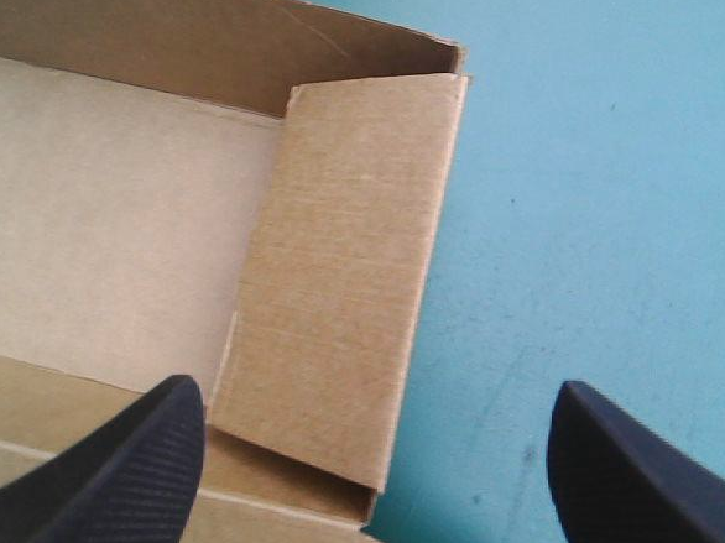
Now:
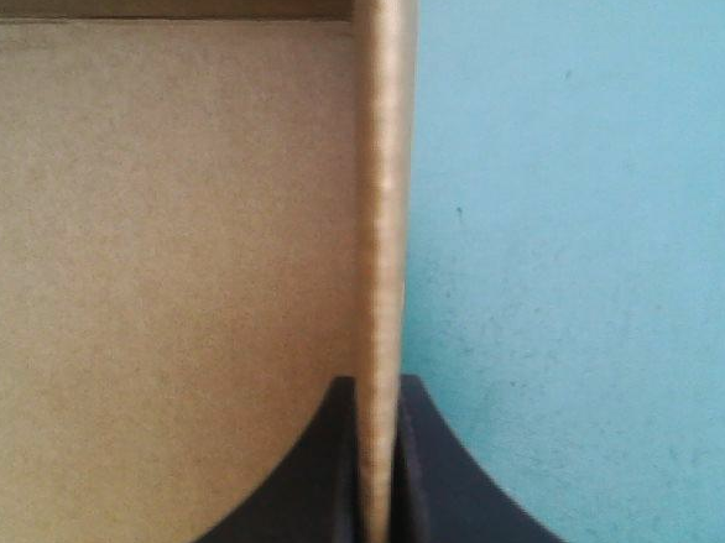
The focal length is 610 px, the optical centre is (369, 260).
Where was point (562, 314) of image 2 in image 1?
[589, 300]
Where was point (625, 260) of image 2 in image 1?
[647, 263]
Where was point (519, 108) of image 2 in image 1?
[575, 125]
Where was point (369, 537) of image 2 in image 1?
moved
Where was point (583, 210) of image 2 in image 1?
[617, 217]
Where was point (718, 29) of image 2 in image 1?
out of view
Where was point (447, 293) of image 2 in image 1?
[494, 268]
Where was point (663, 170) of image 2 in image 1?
[688, 194]
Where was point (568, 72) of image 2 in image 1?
[619, 103]
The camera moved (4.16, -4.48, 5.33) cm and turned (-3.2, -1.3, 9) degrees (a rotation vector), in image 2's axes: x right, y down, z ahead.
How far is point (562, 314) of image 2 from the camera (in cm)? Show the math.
Same point in image 1: (589, 300)
Lens distortion: small
Without the rotation = (589, 300) rotated by (3.2, 1.3, -9) degrees = (606, 230)
Shift in y = 230 − 314 = -84 px
Pixels from centre = 230 − 260 = -30 px
Depth = (focal length × move down − pixels from centre × move ahead) ÷ shift = (610 × (-4.48) − (-30) × 5.33) ÷ (-84) = (-2732.8 − (-159.9)) ÷ (-84) = -2572.9 ÷ (-84) = 30.6 cm
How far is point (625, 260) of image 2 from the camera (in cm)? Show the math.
Same point in image 1: (647, 263)
Lens distortion: small
Without the rotation = (647, 263) rotated by (3.2, 1.3, -9) degrees = (659, 184)
Shift in y = 184 − 260 = -76 px
Pixels from centre = 184 − 260 = -76 px
Depth = (focal length × move down − pixels from centre × move ahead) ÷ shift = (610 × (-4.48) − (-76) × 5.33) ÷ (-76) = (-2732.8 − (-405.08)) ÷ (-76) = -2327.72 ÷ (-76) = 30.6 cm
